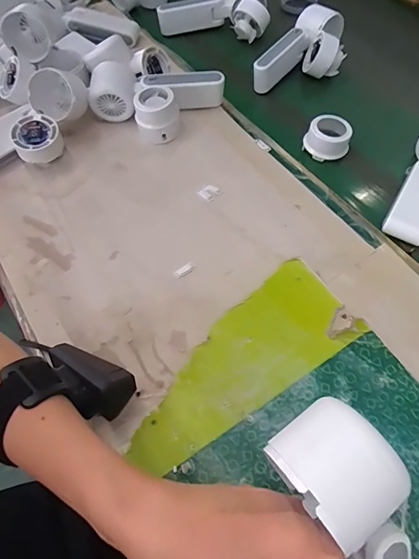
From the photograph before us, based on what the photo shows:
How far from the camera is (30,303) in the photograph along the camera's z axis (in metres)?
0.378

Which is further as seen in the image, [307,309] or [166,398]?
[307,309]

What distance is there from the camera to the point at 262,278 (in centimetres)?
38.8

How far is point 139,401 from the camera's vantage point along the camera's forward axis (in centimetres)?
33.4

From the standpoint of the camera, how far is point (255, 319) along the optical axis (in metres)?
0.367

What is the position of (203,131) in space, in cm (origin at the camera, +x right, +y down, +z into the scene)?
(-0.8, -18.8, 49.5)

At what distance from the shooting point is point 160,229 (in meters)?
0.420

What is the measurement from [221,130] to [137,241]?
192 mm

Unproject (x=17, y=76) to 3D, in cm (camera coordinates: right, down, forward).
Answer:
(-23.9, -25.3, 48.0)

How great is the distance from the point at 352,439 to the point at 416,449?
149mm

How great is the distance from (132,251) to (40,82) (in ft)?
0.806

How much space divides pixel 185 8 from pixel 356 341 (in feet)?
1.873

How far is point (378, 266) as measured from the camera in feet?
1.272

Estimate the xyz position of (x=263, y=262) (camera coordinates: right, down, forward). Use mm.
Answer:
(54, -17, 398)

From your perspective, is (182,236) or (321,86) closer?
(182,236)

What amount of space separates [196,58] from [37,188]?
1.312 ft

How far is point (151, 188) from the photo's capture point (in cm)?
44.8

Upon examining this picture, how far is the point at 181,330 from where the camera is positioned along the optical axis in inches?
14.32

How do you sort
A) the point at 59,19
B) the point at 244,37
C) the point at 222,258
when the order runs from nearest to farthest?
the point at 222,258, the point at 59,19, the point at 244,37

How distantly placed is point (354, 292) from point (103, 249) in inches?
9.92

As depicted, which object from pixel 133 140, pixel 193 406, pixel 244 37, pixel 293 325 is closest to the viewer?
pixel 193 406

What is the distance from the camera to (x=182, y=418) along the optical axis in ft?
1.064
